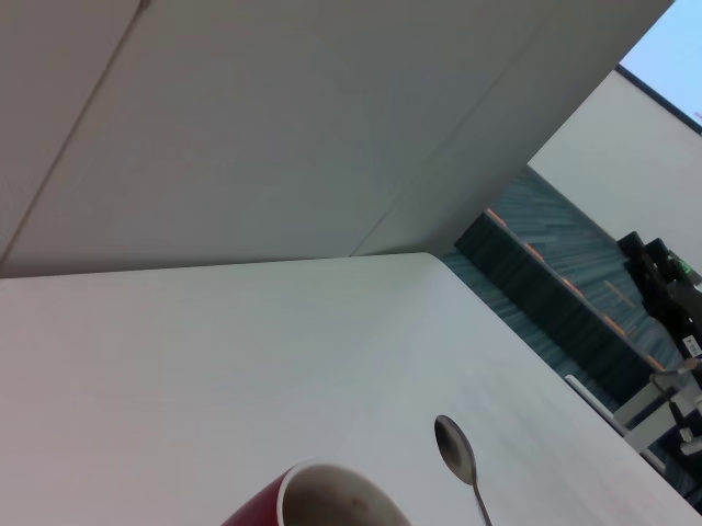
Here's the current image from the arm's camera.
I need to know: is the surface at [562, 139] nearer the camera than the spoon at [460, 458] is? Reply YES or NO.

NO.

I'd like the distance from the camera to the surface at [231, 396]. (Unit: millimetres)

437mm.

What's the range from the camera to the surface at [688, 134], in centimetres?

332.3cm.

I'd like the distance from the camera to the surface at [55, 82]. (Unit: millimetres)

325mm.

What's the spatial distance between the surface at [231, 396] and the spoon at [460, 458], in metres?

0.220m.

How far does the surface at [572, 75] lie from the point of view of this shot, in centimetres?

75.9cm.

